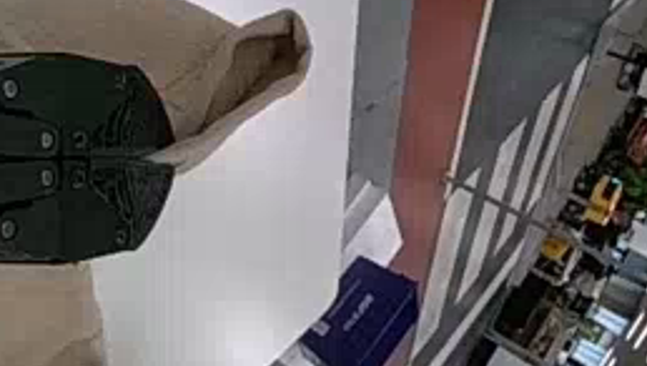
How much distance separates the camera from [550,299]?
8.761 meters

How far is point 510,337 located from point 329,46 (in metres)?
8.678

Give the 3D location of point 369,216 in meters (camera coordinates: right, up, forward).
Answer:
(0.217, -0.153, 2.502)

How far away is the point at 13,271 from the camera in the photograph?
444 mm

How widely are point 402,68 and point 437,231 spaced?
69.21 inches

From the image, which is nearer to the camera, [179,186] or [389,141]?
[179,186]

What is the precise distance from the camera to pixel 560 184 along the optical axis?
7.456 metres

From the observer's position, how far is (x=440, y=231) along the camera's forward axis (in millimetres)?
4238

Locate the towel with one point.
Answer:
[121,11]

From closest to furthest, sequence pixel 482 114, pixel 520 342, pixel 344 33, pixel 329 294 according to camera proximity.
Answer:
pixel 344 33 < pixel 329 294 < pixel 482 114 < pixel 520 342

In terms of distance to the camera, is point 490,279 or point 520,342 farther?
point 520,342

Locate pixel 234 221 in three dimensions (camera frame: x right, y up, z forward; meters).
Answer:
(-0.108, -0.047, 0.677)

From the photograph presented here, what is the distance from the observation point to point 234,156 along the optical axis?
2.038ft

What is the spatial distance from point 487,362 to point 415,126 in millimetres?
6223

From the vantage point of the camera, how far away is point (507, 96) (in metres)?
4.080

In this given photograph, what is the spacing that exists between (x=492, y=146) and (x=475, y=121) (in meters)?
0.682

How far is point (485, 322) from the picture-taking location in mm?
7746

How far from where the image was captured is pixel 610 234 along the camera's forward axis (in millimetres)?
9132
